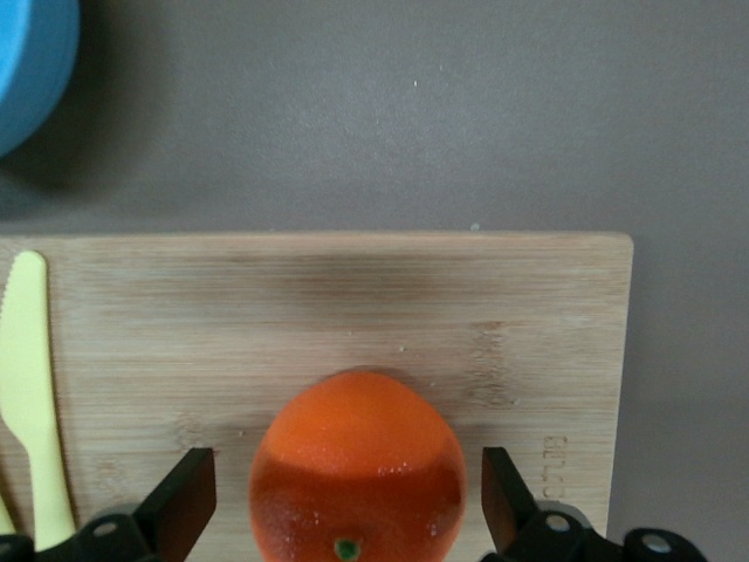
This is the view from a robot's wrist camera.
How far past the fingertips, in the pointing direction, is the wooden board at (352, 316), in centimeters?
1.6 cm.

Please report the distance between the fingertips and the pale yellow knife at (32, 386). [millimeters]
129 mm.

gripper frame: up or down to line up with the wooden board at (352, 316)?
Up.

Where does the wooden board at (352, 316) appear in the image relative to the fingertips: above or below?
Above.

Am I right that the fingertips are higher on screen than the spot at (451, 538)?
Yes.

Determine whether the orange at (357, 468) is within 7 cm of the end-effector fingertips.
Yes.

